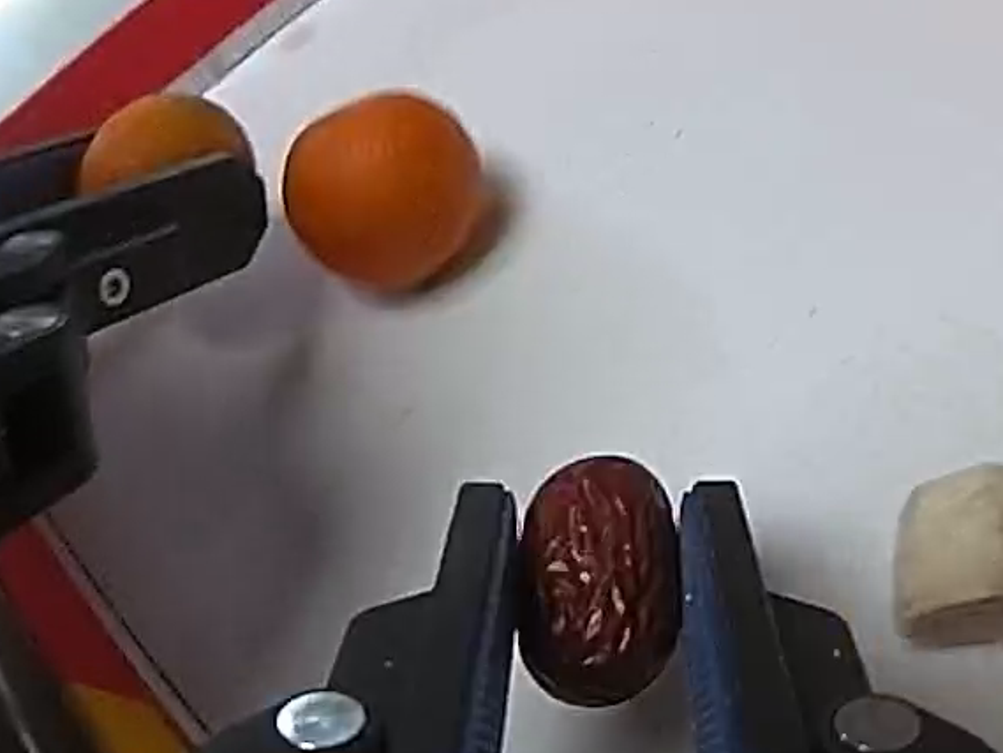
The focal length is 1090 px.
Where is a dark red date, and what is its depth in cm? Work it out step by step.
Pixel: (596, 528)
Edge pixels: (599, 457), (599, 706)
Size in pixels = 706 - 457 = 249 px
Physical size ~ 2.8 cm
Distance = focal length * physical size / size in pixels = 1090 * 2.8 / 249 = 12.3 cm
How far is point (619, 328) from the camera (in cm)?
17.2
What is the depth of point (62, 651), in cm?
12.9
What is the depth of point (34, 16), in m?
2.096
